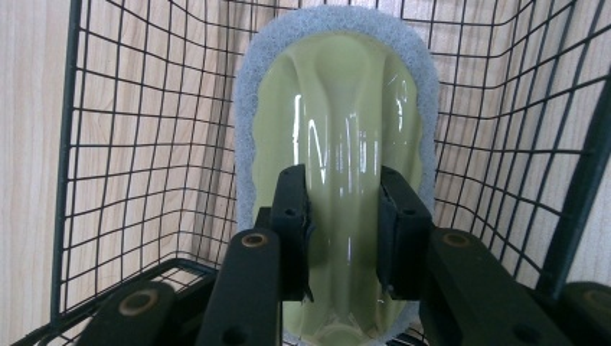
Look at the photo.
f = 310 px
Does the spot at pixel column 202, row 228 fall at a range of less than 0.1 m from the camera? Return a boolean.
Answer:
false
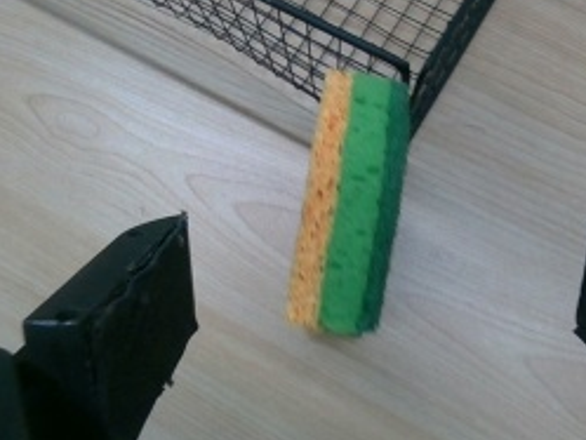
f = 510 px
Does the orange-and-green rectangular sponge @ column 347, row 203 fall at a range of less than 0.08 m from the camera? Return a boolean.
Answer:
false
